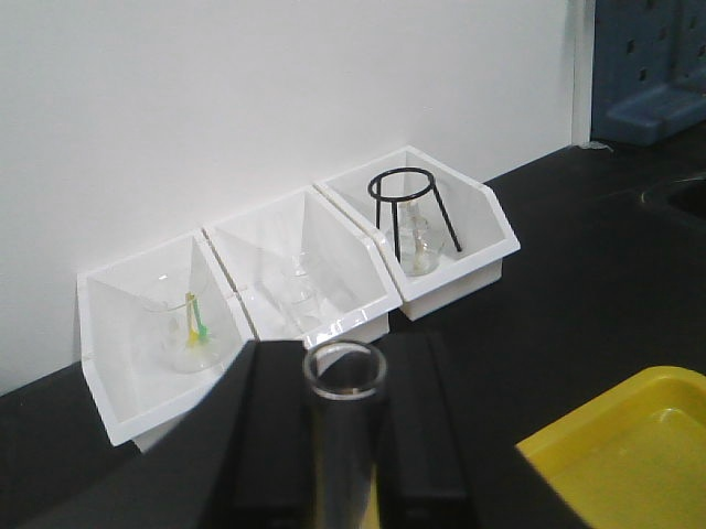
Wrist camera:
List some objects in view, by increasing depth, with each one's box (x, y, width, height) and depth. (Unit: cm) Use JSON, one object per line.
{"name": "clear glass beaker", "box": [303, 341, 84, 188], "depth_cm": 10.0}
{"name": "yellow tray", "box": [516, 367, 190, 162], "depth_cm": 45.1}
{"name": "white plastic bin", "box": [77, 231, 176, 214], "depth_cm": 61.3}
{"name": "white plastic bin", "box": [314, 147, 206, 173], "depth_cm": 65.8}
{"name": "clear glass beaker", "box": [140, 269, 85, 105], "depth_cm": 66.4}
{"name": "white plastic bin", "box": [205, 186, 197, 161], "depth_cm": 74.6}
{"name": "blue pegboard", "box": [591, 0, 115, 145], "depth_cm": 88.9}

